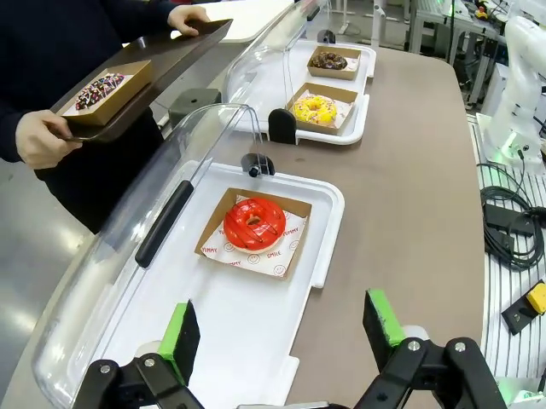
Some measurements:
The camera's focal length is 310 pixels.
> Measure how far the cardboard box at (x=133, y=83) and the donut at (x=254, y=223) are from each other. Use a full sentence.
Taking depth into account, the cardboard box at (x=133, y=83) and the donut at (x=254, y=223) are 27.9 centimetres apart.
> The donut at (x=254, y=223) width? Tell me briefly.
Width-wise, the donut at (x=254, y=223) comes in at 9.1 centimetres.
